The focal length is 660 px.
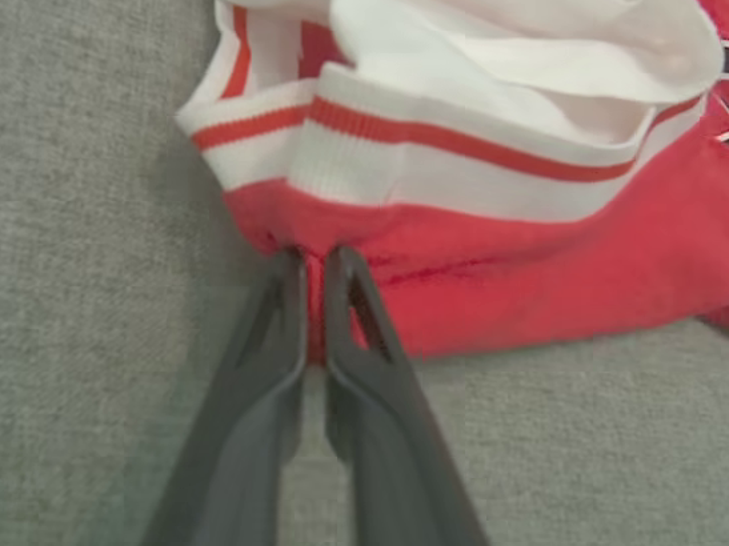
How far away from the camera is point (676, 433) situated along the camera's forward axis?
0.587 feet

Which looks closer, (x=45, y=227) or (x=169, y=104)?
(x=45, y=227)

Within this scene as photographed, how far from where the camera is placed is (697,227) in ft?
0.645

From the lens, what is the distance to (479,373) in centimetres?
14.9

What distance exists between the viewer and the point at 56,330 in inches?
4.07

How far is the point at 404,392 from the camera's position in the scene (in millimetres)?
77

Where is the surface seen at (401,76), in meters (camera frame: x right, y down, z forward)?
(0.006, -0.030, 0.099)

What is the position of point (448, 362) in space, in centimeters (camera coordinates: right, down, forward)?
(1.8, 1.9, 14.6)

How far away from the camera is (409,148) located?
0.339 ft

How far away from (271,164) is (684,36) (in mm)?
112

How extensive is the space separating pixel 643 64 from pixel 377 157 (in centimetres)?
9.3

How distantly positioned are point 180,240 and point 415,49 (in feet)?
0.181

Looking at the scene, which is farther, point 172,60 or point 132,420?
point 172,60

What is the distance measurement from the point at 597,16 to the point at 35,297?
0.457 ft

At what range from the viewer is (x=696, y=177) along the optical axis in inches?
8.34

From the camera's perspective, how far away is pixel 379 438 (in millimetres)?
72

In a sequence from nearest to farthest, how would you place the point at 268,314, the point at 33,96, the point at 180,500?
the point at 180,500 < the point at 268,314 < the point at 33,96

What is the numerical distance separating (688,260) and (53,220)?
16.4cm

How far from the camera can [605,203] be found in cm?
13.9

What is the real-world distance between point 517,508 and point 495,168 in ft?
0.244

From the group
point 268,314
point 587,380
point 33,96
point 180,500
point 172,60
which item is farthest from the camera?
point 587,380

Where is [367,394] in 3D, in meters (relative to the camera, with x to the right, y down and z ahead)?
(0.000, 0.014, 0.076)

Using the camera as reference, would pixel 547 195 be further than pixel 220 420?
Yes
